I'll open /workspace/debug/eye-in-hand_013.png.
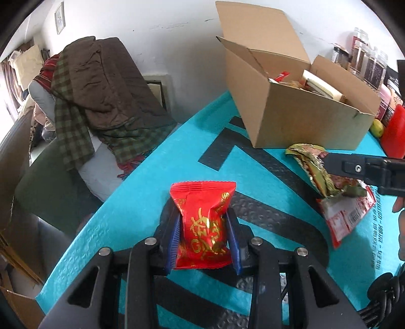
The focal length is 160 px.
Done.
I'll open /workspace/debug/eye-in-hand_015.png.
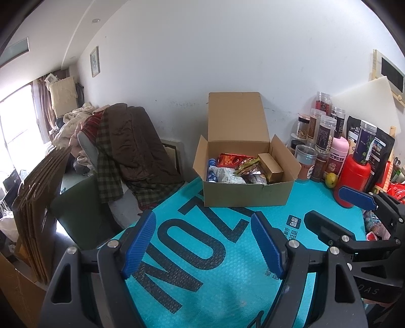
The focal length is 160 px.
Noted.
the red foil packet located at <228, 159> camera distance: 18.9 inches
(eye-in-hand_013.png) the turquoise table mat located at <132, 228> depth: 4.7 inches
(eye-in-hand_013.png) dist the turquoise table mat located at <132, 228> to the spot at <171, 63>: 29.7 inches
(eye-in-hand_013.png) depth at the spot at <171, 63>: 23.9 inches
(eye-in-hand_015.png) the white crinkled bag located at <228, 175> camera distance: 17.1 inches
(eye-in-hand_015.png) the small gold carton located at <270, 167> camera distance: 16.7 inches
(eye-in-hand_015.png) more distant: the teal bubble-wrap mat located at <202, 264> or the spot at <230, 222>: The spot at <230, 222>
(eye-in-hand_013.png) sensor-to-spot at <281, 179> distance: 6.1 inches
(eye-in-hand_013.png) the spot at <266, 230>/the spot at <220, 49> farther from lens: The spot at <220, 49>
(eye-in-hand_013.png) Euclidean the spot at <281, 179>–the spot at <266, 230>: 2.5 inches
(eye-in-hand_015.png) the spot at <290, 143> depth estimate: 21.3 inches
